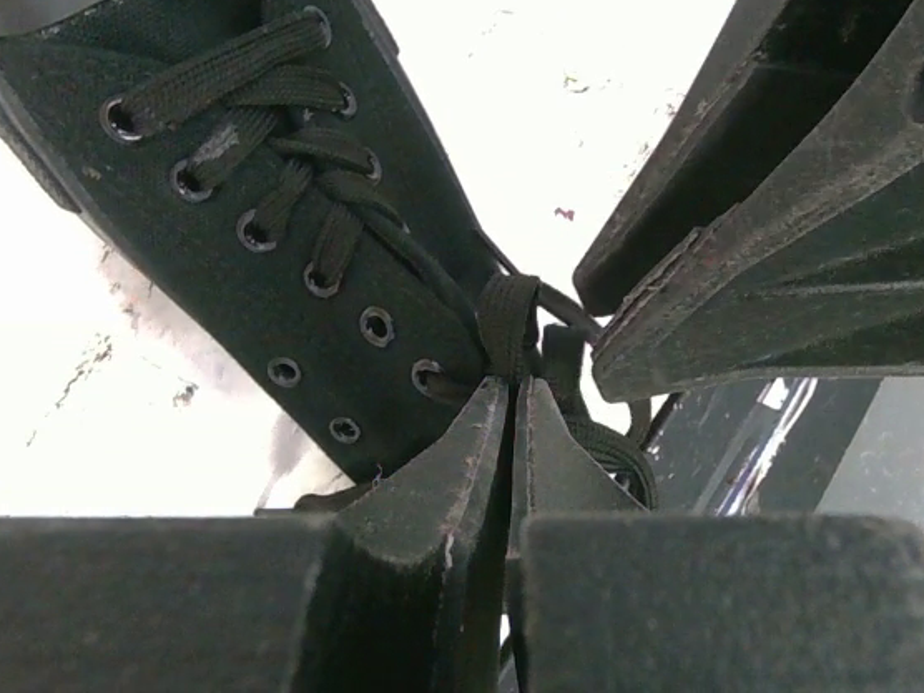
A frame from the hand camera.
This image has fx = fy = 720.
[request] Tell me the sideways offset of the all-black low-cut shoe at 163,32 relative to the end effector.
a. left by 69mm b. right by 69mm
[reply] a. left by 69mm
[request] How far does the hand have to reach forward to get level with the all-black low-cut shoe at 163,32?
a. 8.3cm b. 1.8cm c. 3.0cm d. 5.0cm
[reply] d. 5.0cm
